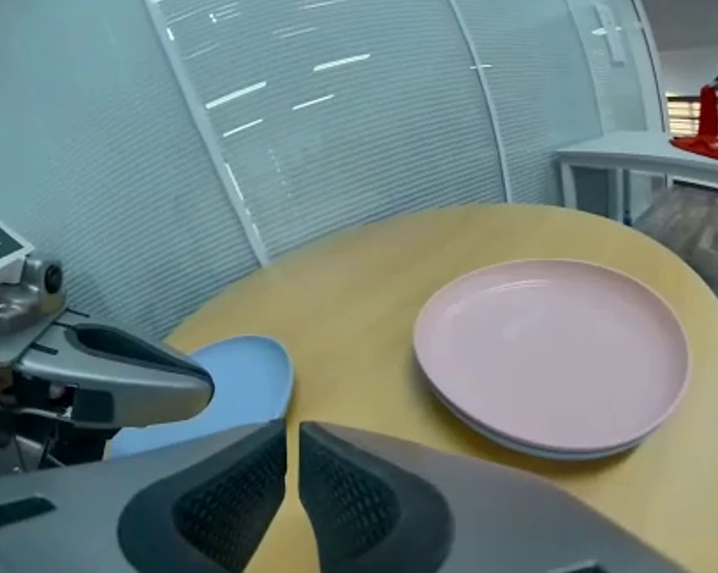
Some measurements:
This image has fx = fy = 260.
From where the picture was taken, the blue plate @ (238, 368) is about 35.7 centimeters away.
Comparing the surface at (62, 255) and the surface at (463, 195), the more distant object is the surface at (463, 195).
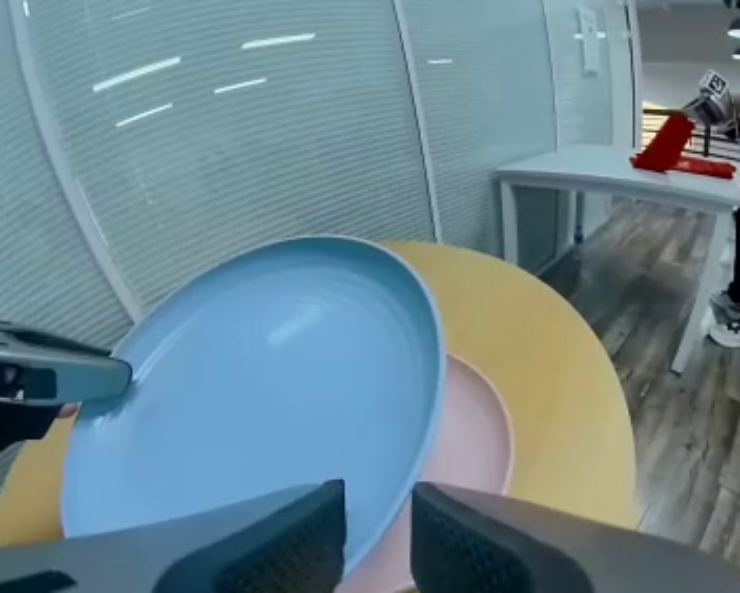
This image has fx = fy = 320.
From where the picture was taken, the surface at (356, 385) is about 14.9 centimeters away.
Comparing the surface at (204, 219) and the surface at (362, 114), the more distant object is the surface at (362, 114).
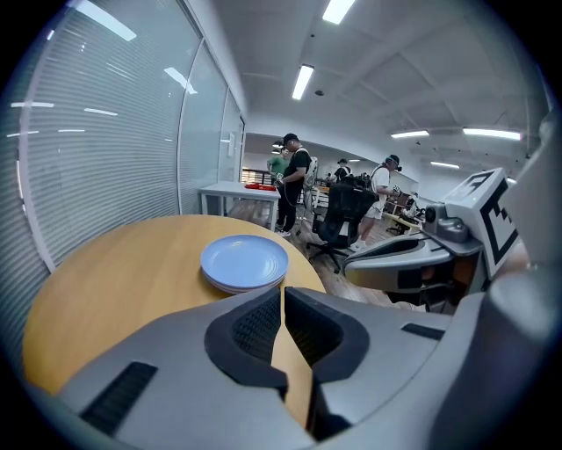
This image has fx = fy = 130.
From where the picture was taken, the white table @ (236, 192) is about 154.9 centimeters away.
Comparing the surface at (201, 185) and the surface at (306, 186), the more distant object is the surface at (306, 186).
